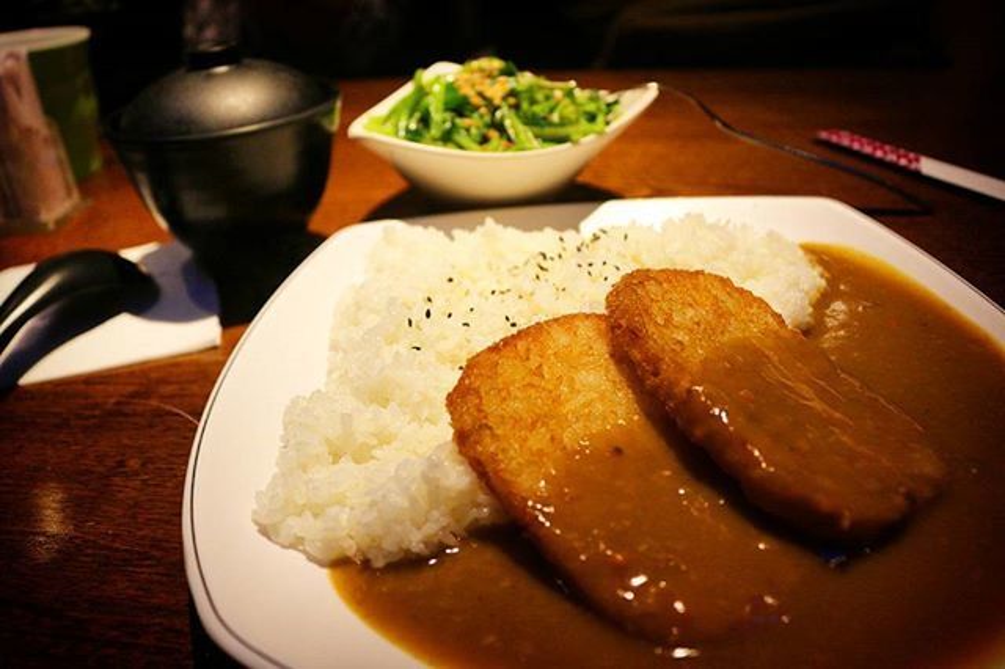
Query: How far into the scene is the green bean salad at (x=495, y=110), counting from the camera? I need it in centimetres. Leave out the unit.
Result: 38.6
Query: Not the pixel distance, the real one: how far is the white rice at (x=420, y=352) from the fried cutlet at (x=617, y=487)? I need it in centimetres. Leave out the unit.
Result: 9.0
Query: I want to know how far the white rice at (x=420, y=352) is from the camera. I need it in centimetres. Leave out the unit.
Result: 28.1
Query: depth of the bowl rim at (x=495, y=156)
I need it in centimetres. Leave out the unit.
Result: 34.4
